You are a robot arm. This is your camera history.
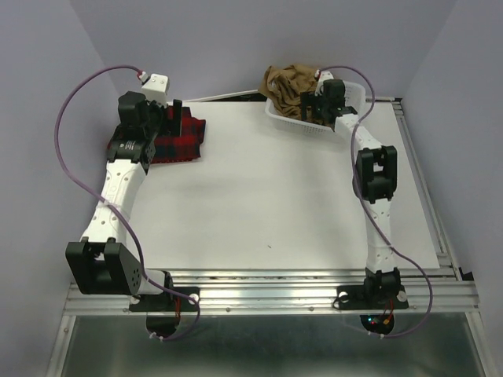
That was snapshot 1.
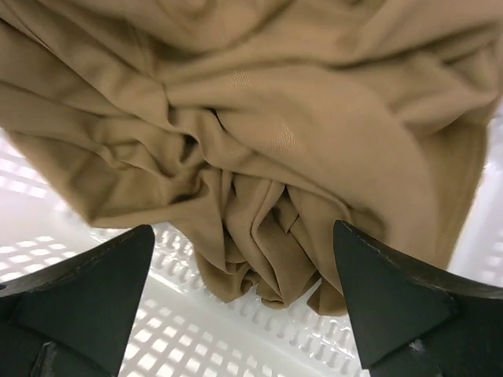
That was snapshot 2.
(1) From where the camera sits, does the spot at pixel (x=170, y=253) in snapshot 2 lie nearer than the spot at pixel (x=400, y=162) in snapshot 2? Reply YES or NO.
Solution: NO
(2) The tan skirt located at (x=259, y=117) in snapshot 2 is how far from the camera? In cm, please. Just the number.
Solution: 13.8
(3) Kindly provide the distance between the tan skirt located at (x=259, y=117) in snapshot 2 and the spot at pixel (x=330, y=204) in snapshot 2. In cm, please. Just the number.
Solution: 5.1
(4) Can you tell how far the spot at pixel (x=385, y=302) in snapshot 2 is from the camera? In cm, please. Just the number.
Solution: 9.1
